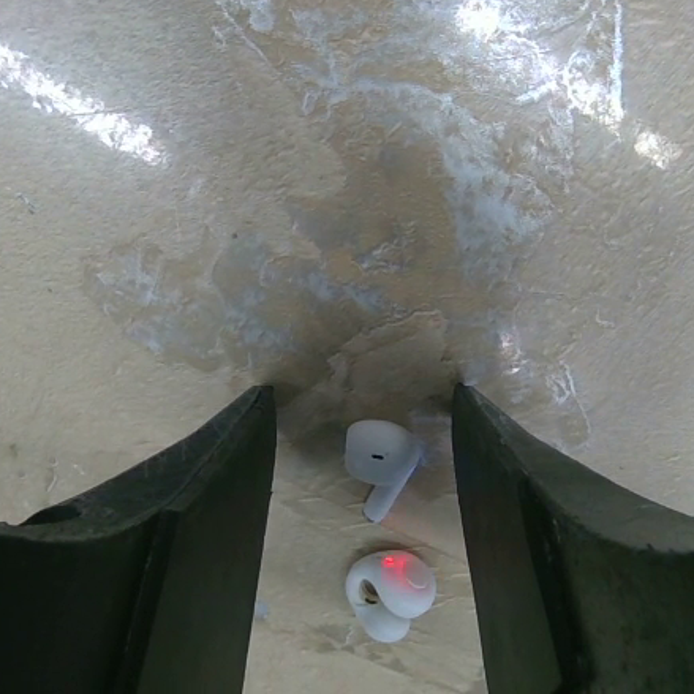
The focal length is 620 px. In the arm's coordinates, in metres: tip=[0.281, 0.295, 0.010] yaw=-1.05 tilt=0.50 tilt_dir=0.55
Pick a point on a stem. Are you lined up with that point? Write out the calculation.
Stem: pixel (384, 498)
Going straight down, the gripper lands at: (362, 395)
Error right in the image ~ 0.006 m
Error up in the image ~ -0.029 m
Image right, in the arm's axes = (cos(yaw), sin(yaw)) = (cos(-1.05), sin(-1.05)) = (0.498, -0.867)
Image up, in the arm's axes = (-sin(yaw), cos(yaw)) = (0.867, 0.498)
Move = error right * image right + error up * image up = 0.006 * (0.498, -0.867) + (-0.029) * (0.867, 0.498) = (-0.022, -0.020) m
Target = tip + move = (0.281, 0.295) + (-0.022, -0.020) = (0.259, 0.275) m
Distance to move = sqrt((-0.022)**2 + (-0.020)**2) = 0.030 m
Lined up (within 0.02 m)? 0.030 >= 0.02, so no
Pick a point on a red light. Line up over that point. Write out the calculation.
Red light: pixel (391, 561)
Going straight down, the gripper lands at: (362, 395)
Error right in the image ~ 0.007 m
Error up in the image ~ -0.048 m
Image right, in the arm's axes = (cos(yaw), sin(yaw)) = (cos(-1.05), sin(-1.05)) = (0.498, -0.867)
Image up, in the arm's axes = (-sin(yaw), cos(yaw)) = (0.867, 0.498)
Move = error right * image right + error up * image up = 0.007 * (0.498, -0.867) + (-0.048) * (0.867, 0.498) = (-0.038, -0.030) m
Target = tip + move = (0.281, 0.295) + (-0.038, -0.030) = (0.243, 0.265) m
Distance to move = sqrt((-0.038)**2 + (-0.030)**2) = 0.048 m
Already lined up (within 0.02 m)? 0.048 >= 0.02, so no
